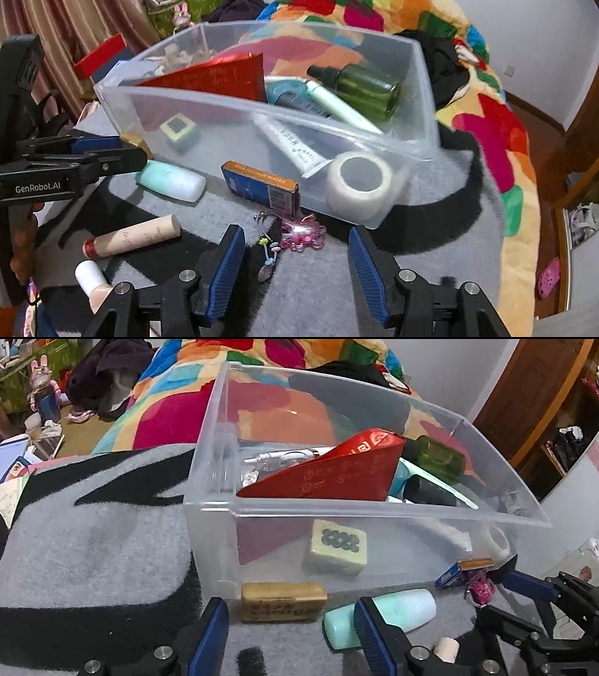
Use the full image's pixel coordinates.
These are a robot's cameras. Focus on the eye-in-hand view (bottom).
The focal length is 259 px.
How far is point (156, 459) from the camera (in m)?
0.185
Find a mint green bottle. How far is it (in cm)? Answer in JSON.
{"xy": [406, 609], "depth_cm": 13.0}
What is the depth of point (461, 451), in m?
0.227
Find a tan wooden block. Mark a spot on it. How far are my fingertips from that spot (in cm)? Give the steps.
Where the fingertips would meet: pixel (291, 603), depth ≈ 13.1 cm
Tan wooden block: pixel (284, 602), depth ≈ 11.3 cm
Forward = object depth - fingertip depth = 11.3 - 13.1 = -1.8 cm
Right of the fingertips ≈ -0.3 cm
Down from the fingertips ≈ -0.6 cm
Total distance = √(forward² + right² + down²) = √((-1.8)² + (-0.3)² + (-0.6)²) = 1.9 cm
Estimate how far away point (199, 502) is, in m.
0.069
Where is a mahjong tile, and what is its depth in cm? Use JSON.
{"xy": [335, 547], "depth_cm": 10.2}
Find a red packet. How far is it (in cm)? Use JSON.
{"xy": [333, 472], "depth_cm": 13.5}
